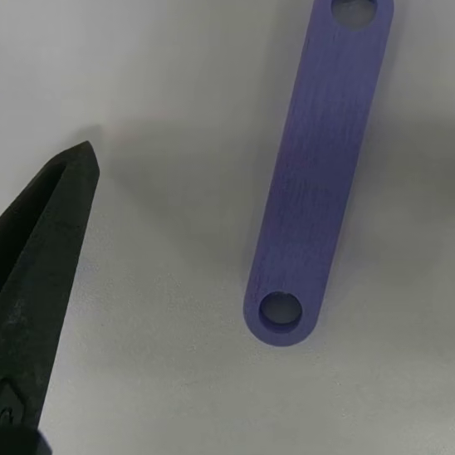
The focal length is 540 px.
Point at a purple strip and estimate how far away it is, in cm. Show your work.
Location: (341, 60)
Endpoints: (280, 147), (355, 165)
Apparent span = √((355 - 280)² + (165 - 147)²) = 77 px
Real span ≈ 1.8 cm
Distance from the camera = focal length · real span / apparent span = 540 · 1.8 / 77 = 12.6 cm
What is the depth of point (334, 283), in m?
0.131
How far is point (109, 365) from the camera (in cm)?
13.6
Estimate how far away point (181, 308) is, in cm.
13.4
